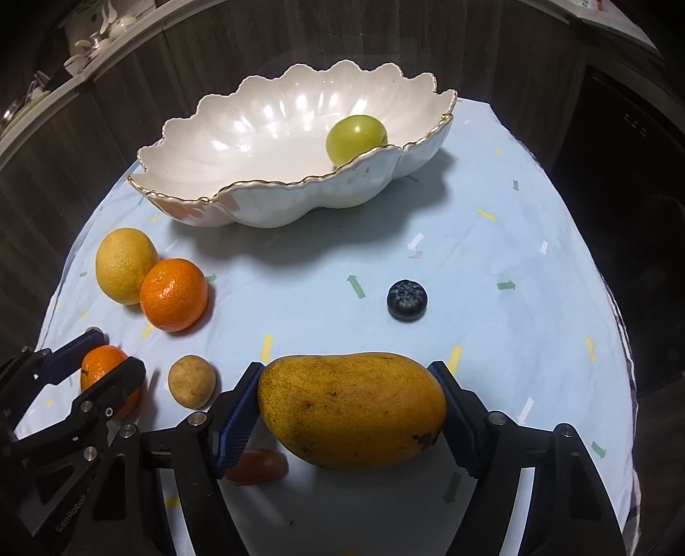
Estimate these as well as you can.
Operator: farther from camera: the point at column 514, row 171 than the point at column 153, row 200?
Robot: Yes
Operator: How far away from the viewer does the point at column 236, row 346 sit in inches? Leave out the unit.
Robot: 5.3
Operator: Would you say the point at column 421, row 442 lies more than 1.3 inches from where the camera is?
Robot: Yes
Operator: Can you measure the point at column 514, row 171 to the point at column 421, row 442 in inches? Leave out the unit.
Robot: 9.4
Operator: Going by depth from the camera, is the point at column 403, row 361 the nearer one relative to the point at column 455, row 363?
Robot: Yes
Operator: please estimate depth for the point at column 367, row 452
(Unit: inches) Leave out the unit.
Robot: 3.1
